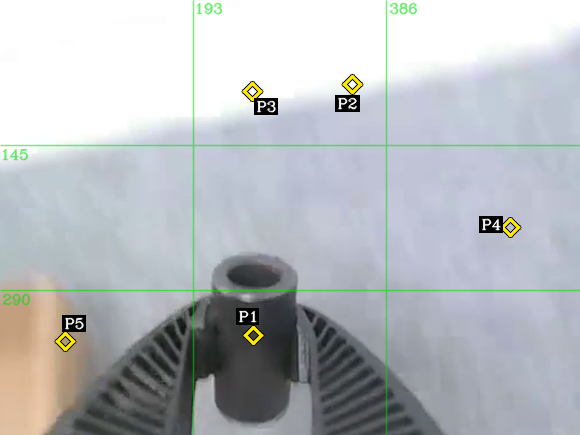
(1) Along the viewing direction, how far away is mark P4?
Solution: 313mm.
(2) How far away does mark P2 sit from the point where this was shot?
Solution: 397mm.
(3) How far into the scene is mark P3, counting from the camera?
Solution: 376mm.
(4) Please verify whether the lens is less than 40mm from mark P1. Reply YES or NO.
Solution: NO.
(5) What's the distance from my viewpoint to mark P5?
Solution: 223mm.
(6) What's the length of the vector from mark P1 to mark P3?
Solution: 294mm.
